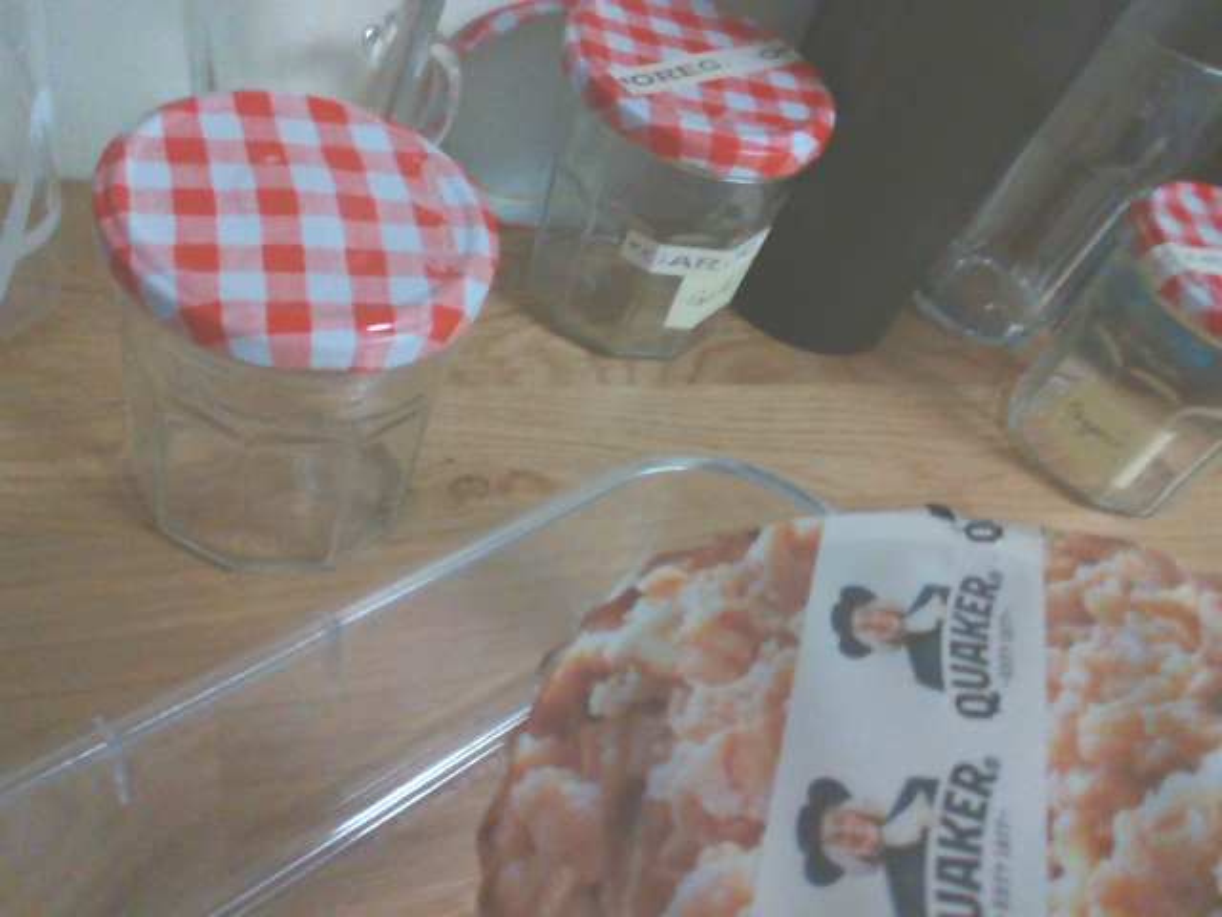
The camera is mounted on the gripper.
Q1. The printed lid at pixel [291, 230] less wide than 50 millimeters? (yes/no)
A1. No

